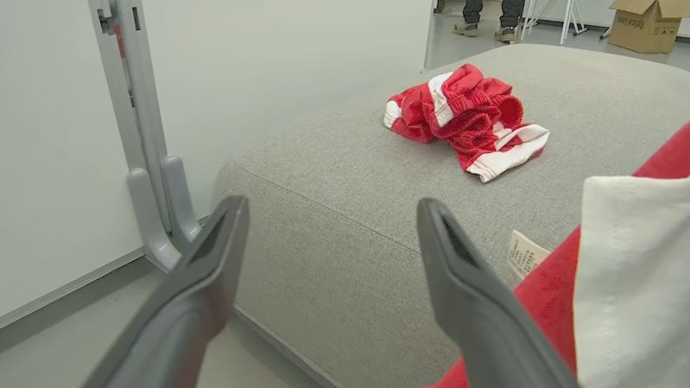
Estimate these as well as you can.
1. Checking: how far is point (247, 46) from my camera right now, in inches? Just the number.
32.5
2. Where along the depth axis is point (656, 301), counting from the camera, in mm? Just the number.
167
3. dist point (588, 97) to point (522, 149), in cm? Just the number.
30.9
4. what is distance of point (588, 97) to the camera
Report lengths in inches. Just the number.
28.1
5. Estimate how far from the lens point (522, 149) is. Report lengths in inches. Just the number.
19.7
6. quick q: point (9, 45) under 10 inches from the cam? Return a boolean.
false
